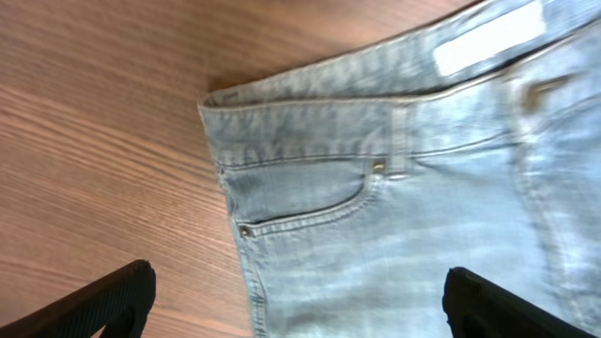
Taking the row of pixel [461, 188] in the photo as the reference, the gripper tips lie below it.
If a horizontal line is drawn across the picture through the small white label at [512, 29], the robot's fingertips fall below it.
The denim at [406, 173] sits 14.2 cm from the gripper's fingertips.
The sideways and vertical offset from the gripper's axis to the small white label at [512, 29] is 11.9 cm right and 6.8 cm up.
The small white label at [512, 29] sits 18.1 cm from the gripper's fingertips.
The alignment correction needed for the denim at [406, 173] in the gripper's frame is 7.3 cm right and 2.3 cm down.
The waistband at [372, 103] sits 13.3 cm from the gripper's fingertips.
